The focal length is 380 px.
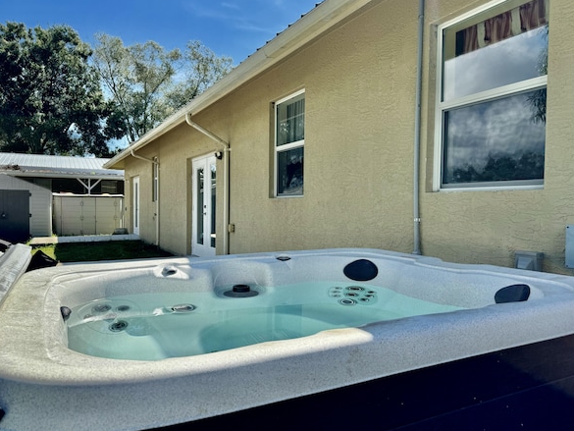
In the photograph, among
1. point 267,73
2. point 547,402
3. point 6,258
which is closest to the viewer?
point 547,402

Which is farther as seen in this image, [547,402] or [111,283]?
[111,283]

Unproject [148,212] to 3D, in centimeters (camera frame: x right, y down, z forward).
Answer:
(-408, -9, 1134)

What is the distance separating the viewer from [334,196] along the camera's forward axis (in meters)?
4.12

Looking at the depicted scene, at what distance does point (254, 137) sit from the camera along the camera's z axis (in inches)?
225

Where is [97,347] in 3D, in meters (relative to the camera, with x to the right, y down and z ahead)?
(-0.94, 0.65, 1.89)

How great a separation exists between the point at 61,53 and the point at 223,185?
24.2 m

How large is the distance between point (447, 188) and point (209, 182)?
5120 millimetres

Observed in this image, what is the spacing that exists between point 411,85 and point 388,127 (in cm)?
39

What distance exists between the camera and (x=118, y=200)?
15441 mm

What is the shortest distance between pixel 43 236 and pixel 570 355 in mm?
15409

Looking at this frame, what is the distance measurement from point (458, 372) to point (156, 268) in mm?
2059

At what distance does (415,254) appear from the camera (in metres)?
3.07

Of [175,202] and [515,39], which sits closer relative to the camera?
[515,39]

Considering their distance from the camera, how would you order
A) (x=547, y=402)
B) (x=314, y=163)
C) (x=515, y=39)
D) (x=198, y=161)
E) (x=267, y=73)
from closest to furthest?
(x=547, y=402)
(x=515, y=39)
(x=314, y=163)
(x=267, y=73)
(x=198, y=161)

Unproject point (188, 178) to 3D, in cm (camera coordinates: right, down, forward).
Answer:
(-208, -79, 818)

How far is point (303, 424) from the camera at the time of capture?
97 centimetres

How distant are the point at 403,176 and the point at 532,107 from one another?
1050 mm

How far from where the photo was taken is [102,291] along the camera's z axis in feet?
7.80

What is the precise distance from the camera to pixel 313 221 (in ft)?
14.6

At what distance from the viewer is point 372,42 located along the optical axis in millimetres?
3637

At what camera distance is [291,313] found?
9.41 ft

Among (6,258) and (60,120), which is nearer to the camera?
(6,258)
